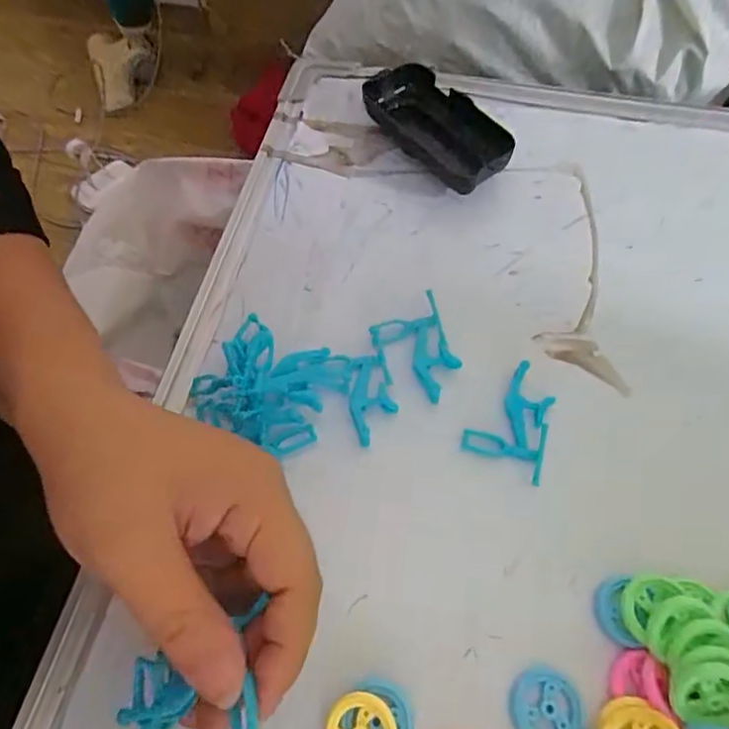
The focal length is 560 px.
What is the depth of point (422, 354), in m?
0.307
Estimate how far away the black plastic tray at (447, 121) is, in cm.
38.0
